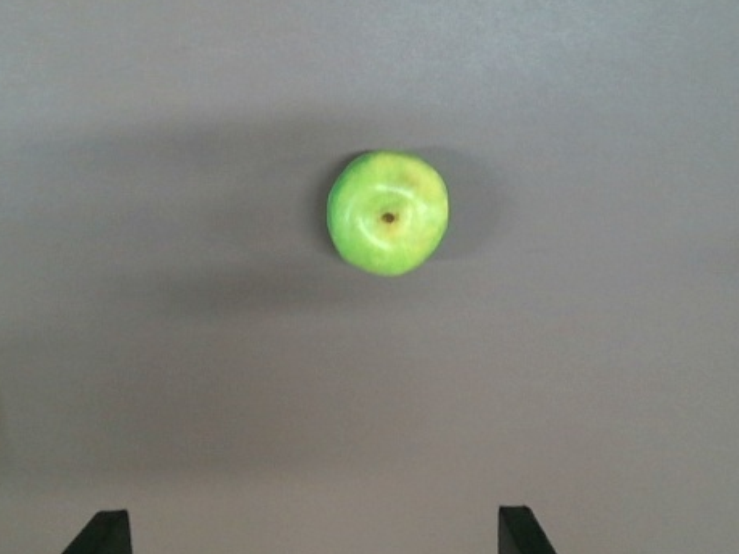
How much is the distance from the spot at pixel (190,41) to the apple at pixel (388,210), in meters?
~0.180 meters
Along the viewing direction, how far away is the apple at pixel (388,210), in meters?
~0.391 meters
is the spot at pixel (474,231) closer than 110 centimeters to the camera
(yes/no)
yes
